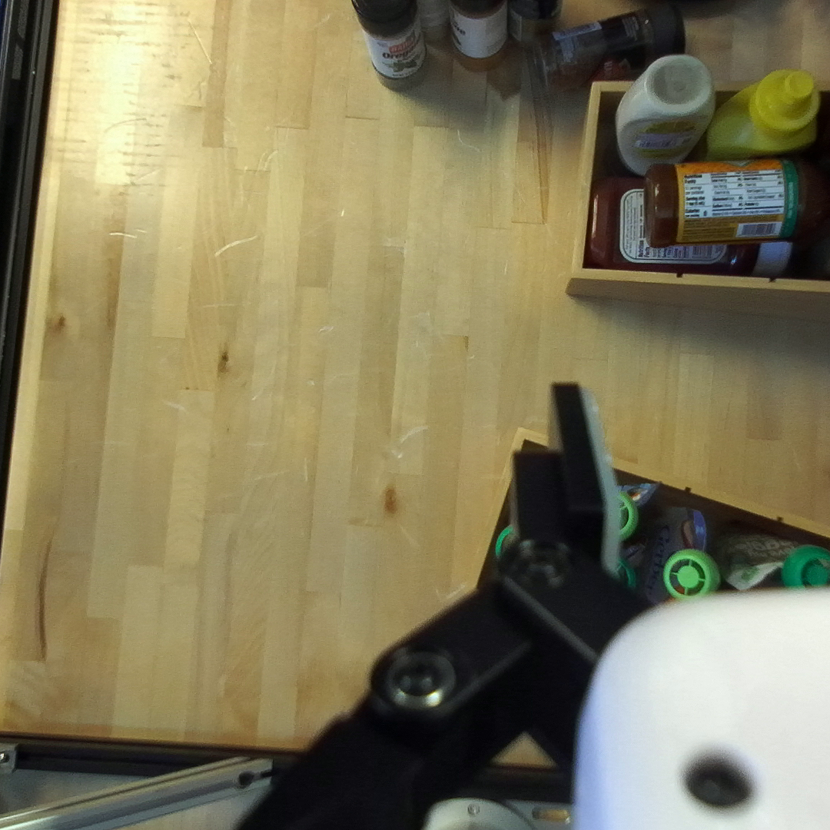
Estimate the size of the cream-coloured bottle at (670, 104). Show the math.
True size ≈ 9.0 cm
Edges: (625, 165), (702, 63)
Apparent size = √((702 - 625)² + (165 - 63)²) = 128 px
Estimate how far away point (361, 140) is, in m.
0.652
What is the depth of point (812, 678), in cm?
8.0
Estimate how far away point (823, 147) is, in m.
0.528
